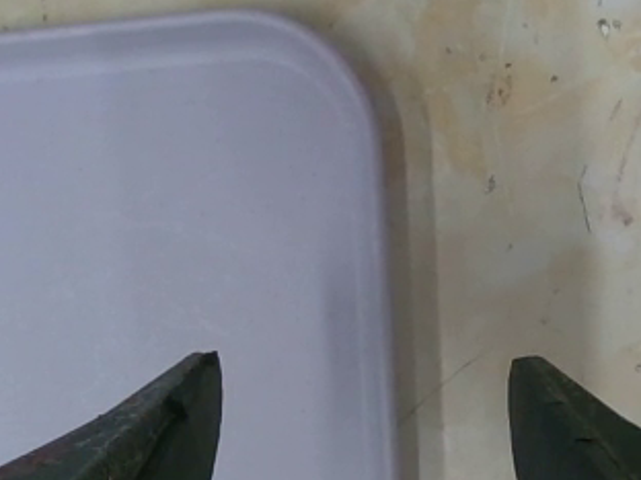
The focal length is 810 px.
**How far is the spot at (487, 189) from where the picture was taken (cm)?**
18.4 cm

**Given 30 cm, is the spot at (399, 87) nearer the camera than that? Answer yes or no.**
yes

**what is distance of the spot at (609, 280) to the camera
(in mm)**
177 mm

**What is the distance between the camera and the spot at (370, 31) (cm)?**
19.0 cm

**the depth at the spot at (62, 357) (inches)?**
8.7 in

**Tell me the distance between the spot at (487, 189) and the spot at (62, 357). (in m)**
0.122 m

